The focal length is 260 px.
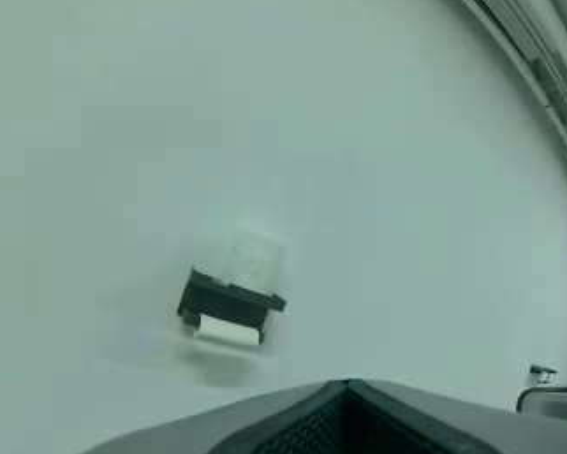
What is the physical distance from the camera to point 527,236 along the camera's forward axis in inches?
37.43

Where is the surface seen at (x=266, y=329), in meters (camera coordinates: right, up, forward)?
(-0.039, -0.212, 0.529)

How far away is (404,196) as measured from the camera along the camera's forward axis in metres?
0.680

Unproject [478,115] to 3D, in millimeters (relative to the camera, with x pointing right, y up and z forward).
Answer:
(756, 478, 863)

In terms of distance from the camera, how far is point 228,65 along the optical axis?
0.542 m

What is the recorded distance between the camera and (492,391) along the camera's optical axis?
0.798 meters

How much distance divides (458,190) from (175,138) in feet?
2.730

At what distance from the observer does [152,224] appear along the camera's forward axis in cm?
47.6

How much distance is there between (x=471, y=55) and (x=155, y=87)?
1.235 metres

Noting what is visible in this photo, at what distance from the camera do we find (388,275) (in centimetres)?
64.1

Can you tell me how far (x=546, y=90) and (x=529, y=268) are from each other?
114.2cm

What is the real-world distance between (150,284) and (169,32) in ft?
1.682

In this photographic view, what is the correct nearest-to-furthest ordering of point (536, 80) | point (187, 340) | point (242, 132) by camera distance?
point (187, 340)
point (242, 132)
point (536, 80)

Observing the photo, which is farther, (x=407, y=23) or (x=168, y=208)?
(x=407, y=23)

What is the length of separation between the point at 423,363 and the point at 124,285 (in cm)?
80.1

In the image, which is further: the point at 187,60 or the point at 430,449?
the point at 187,60

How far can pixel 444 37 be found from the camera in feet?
2.762

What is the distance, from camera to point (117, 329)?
0.434 m

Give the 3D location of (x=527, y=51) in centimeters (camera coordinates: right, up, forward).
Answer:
(124.5, 101.4, 94.8)

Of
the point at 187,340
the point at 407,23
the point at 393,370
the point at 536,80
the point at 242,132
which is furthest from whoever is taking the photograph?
the point at 536,80

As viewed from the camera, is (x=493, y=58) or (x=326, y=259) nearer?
(x=326, y=259)

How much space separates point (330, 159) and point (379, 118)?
0.212 m

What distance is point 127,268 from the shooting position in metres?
0.454
